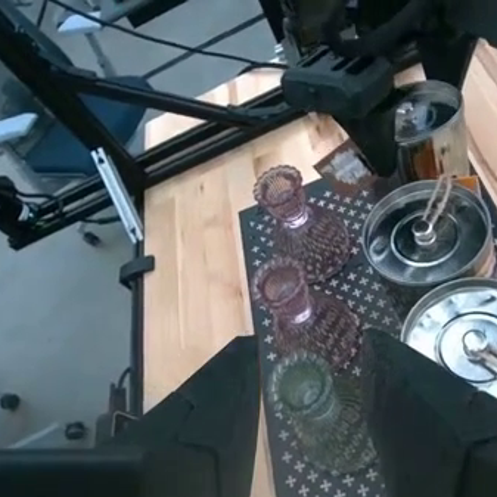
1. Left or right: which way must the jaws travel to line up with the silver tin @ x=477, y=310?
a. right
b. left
a.
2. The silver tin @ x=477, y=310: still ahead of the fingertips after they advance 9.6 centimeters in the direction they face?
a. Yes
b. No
a.
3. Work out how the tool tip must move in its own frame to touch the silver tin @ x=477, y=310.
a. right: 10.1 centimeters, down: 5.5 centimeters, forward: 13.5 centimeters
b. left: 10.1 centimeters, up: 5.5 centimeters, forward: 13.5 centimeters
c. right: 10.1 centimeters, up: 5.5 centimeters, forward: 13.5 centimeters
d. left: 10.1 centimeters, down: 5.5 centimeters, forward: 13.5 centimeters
a.
